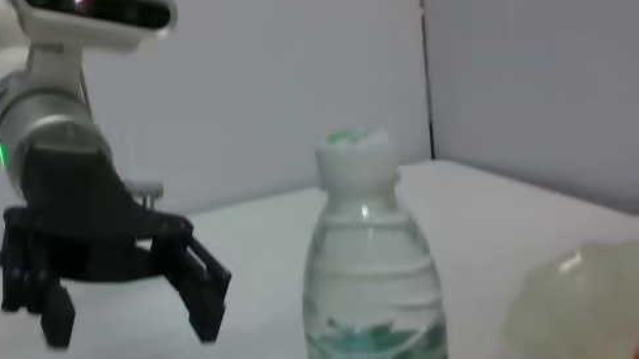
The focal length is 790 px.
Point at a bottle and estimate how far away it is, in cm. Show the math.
Location: (376, 346)
Opposite edges: (306, 344), (446, 331)
Span in the image = √((446 − 306)² + (344 − 331)²) = 141 px
True span ≈ 5.7 cm
Distance from the camera = focal length × true span ÷ span in the image = 790 × 5.7 ÷ 141 = 31.9 cm
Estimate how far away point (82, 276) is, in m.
0.373
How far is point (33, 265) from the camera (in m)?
0.360
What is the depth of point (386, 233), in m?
0.310
